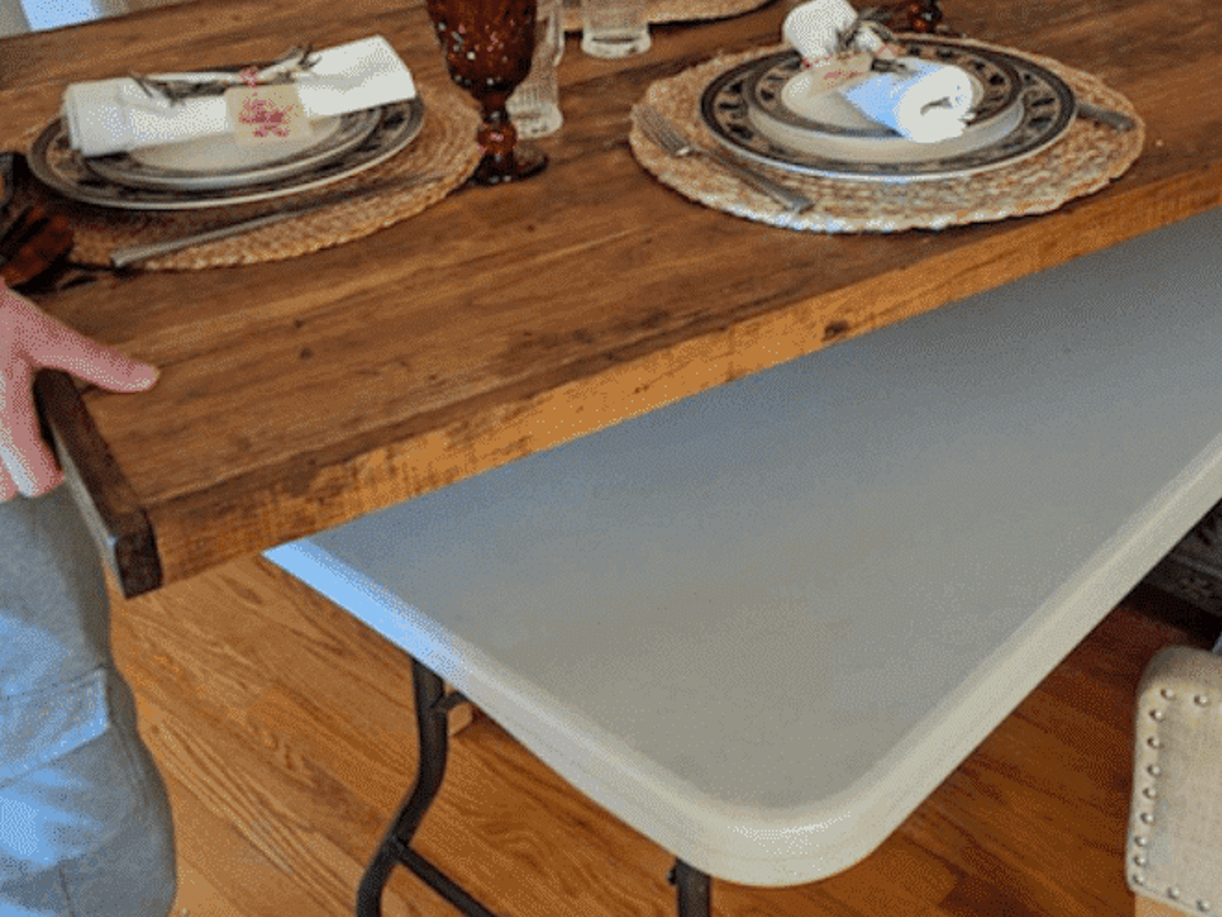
Which of the two, the woven placemat at (897, 200) or the patterned charger plate at (935, 160), is bigger when measured along its longest axis?

woven placemat

Figure out the length of the folded napkin at (206, 115). Give it in centimeters. Digits only.

25

Roughly how far is the woven placemat at (897, 200) from the folded napkin at (206, 115) in the actual scene, in centimeters? Digits only.

51

How far apart are the amber glass goblet at (487, 34) and the patterned charger plate at (935, 160) in real space, point to point, in centimeters? Digits only.

32

